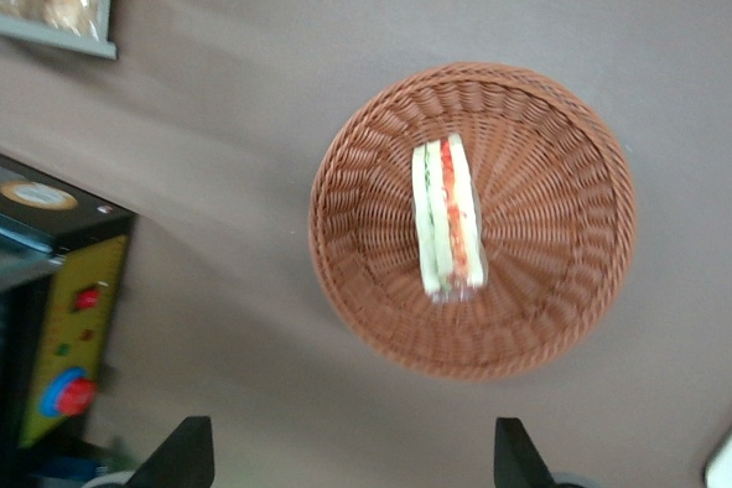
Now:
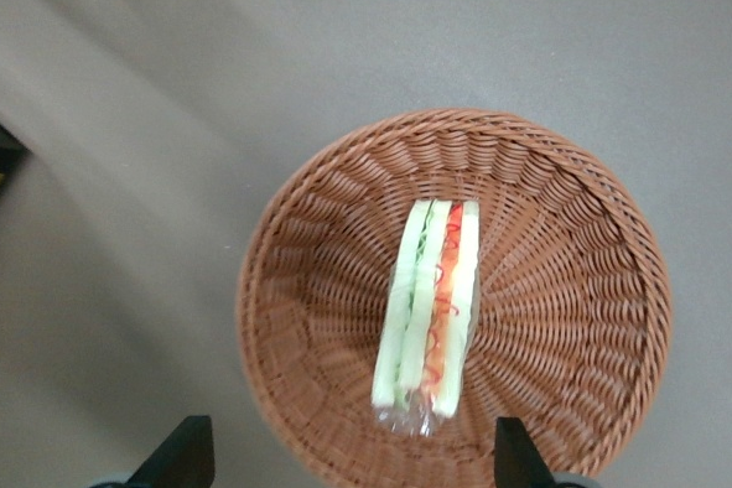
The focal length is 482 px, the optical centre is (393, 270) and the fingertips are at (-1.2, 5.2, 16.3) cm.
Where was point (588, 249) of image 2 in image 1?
[553, 138]
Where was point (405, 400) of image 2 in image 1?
[447, 283]
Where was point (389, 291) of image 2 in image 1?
[415, 218]
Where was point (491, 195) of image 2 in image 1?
[467, 124]
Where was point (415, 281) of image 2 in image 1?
[430, 205]
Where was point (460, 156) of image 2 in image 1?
[434, 105]
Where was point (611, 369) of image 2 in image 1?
[600, 222]
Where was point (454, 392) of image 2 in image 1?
[478, 266]
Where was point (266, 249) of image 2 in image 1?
[321, 221]
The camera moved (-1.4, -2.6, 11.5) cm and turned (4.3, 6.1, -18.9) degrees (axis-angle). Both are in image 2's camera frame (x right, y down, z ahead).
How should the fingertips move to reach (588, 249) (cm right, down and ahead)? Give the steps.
Match in image 1: (553, 138)
Lens distortion: small
With the camera's turn undone = (553, 138) rotated by (-4.3, -6.1, 18.9) degrees = (523, 227)
Parallax in x = 523 − 588 = -65 px
Pixels from centre = 523 − 393 = 130 px
Depth = (focal length × move right − pixels from centre × move ahead) ÷ parallax = (482 × (-1.4) − 130 × 11.5) ÷ (-65) = (-674.8 − 1495) ÷ (-65) = -2169.8 ÷ (-65) = 33.4 cm
Right of the camera ≈ 13.7 cm
Down from the camera ≈ -1.4 cm
Offset = (right, down, depth) − fingertips = (13.7, -1.4, 33.4) − (-1.2, 5.2, 16.3) = (14.9, -6.6, 17.1) cm
If I closed now, would that point be between the fingertips? no
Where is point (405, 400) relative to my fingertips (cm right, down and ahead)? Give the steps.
Match in image 1: (447, 283)
Lens distortion: small
With the camera's turn undone = (447, 283) rotated by (-4.3, -6.1, 18.9) degrees = (383, 327)
Parallax in y = 327 − 400 = -73 px
Pixels from centre = 327 − 270 = 57 px
Depth = (focal length × move down − pixels from centre × move ahead) ÷ parallax = (482 × (-2.6) − 57 × 11.5) ÷ (-73) = (-1253.2 − 655.5) ÷ (-73) = -1908.7 ÷ (-73) = 26.1 cm
Right of the camera = (x − centre x) × depth ÷ focal length = (405 − 393) × 26.1 ÷ 482 = 0.6 cm
Down from the camera = (y − centre y) × depth ÷ focal length = (400 − 270) × 26.1 ÷ 482 = 7.0 cm
Offset = (right, down, depth) − fingertips = (0.6, 7.0, 26.1) − (-1.2, 5.2, 16.3) = (1.8, 1.8, 9.8) cm
If I closed now, would that point be between the fingertips? no
